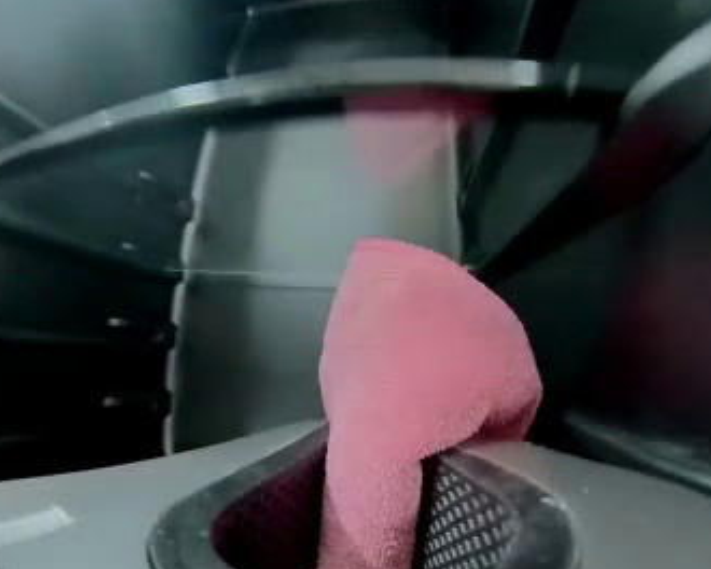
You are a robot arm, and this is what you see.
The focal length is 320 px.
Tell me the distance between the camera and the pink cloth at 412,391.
0.066 meters
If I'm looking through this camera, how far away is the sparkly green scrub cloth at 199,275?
There isn't a sparkly green scrub cloth in this view.
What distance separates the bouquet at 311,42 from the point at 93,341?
This photo doesn't show any bouquet.
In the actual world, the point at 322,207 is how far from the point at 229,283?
0.125 meters
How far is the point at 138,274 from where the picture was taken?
0.287 meters
